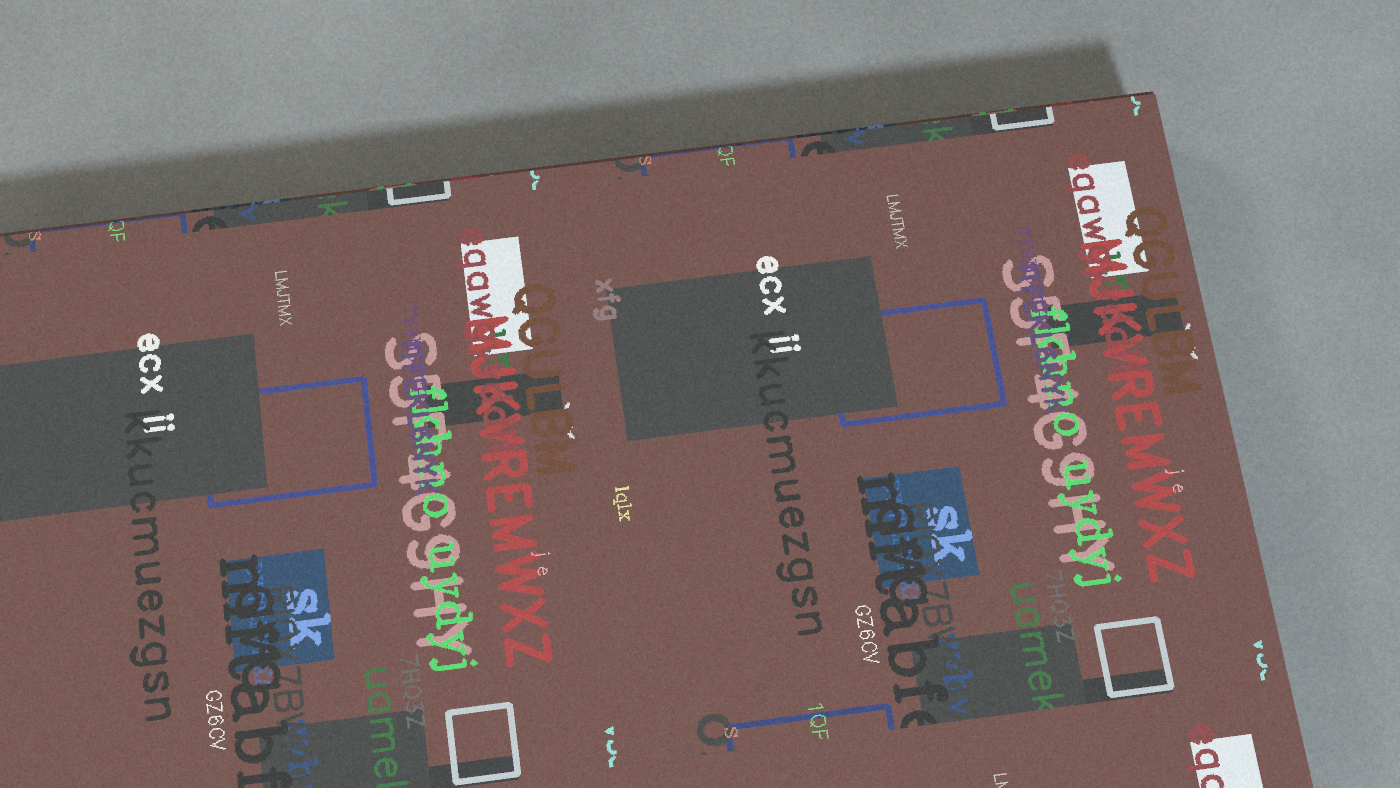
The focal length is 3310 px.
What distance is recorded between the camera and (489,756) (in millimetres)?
421

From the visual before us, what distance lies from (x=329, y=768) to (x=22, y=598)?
4.7cm

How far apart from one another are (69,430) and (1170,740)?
5.92 inches

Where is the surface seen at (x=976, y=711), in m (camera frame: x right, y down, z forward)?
(0.035, 0.041, 0.423)

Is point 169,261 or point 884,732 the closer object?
point 884,732

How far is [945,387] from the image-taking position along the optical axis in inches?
17.43

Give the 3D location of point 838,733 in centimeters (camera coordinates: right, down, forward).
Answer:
(1.8, 4.3, 42.2)

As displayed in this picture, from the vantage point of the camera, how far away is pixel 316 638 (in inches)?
16.84

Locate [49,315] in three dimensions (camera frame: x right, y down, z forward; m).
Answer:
(-0.088, -0.011, 0.448)

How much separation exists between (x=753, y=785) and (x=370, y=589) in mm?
56

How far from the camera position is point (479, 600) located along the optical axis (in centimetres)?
43.0

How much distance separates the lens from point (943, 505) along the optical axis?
0.435 meters

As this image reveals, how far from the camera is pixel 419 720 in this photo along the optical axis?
42.3 centimetres

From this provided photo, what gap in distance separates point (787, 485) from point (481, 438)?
41mm

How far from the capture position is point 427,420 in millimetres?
441

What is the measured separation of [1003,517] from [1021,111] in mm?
62

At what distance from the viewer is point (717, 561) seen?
432 millimetres

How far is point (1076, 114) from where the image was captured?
1.511 feet

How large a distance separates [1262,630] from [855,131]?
90mm

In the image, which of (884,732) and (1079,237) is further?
(1079,237)
